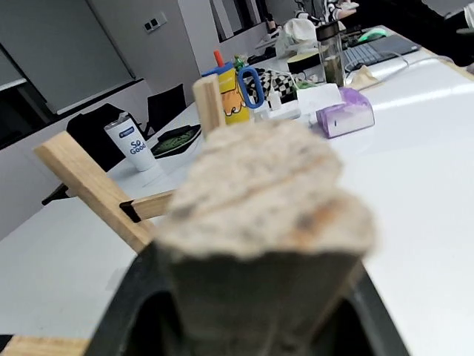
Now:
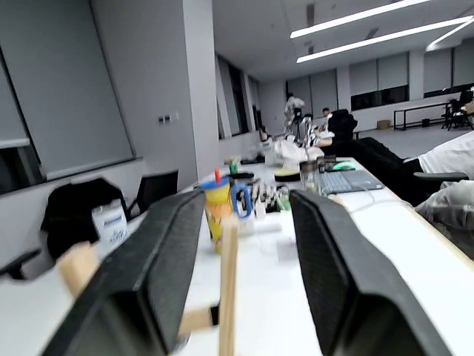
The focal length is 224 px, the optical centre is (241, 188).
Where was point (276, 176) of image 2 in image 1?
[290, 64]
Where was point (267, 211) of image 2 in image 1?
[283, 100]
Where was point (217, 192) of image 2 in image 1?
[221, 78]
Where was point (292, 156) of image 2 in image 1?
[307, 37]
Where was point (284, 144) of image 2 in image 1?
[297, 24]
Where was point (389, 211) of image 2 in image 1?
[426, 70]
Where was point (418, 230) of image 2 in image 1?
[458, 83]
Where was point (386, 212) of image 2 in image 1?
[421, 73]
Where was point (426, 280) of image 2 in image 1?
[464, 127]
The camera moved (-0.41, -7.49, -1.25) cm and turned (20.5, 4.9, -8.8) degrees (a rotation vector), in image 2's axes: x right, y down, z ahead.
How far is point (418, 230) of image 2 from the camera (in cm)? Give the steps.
Match in image 1: (458, 83)
Lens distortion: small
With the camera's turn undone = (458, 83) rotated by (-20.5, -4.9, 8.8) degrees = (417, 201)
Parallax in y = 201 − 230 = -29 px
Pixels from centre = 201 − 188 = 13 px
Depth = (focal length × move down − pixels from centre × move ahead) ÷ parallax = (224 × (-7.49) − 13 × (-1.25)) ÷ (-29) = (-1677.76 − (-16.25)) ÷ (-29) = -1661.51 ÷ (-29) = 57.3 cm
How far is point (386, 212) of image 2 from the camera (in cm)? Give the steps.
Match in image 1: (421, 73)
Lens distortion: small
With the camera's turn undone = (421, 73) rotated by (-20.5, -4.9, 8.8) degrees = (386, 188)
Parallax in y = 188 − 212 = -24 px
Pixels from centre = 188 − 188 = 0 px
Depth = (focal length × move down − pixels from centre × move ahead) ÷ parallax = (224 × (-7.49) − 0 × (-1.25)) ÷ (-24) = (-1677.76 − 0) ÷ (-24) = -1677.76 ÷ (-24) = 69.9 cm
